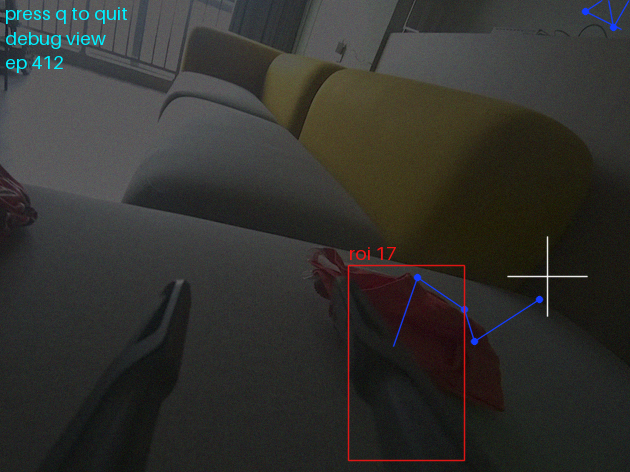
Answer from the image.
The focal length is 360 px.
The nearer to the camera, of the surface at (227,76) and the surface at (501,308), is the surface at (501,308).
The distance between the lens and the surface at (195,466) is 21 centimeters.
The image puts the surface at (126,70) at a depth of 290 centimeters.
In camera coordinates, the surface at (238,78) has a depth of 235 centimeters.
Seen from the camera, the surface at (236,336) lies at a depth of 30 centimeters.
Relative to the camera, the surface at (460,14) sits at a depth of 170 centimeters.
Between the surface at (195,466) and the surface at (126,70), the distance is 351 centimeters.
